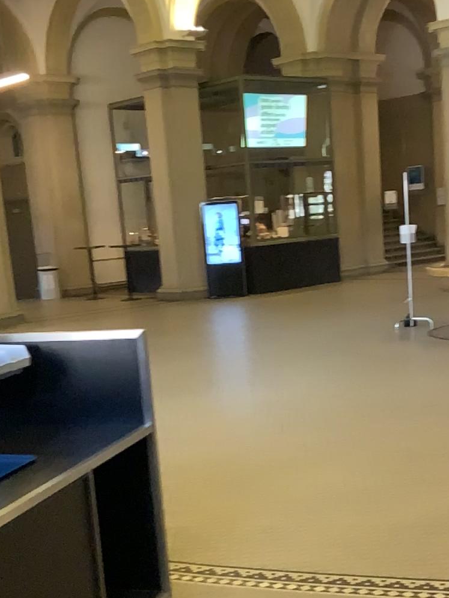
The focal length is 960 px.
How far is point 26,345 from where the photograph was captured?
366cm

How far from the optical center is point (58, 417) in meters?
3.56

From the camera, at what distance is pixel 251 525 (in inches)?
185

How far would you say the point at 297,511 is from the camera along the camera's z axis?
4.83 metres
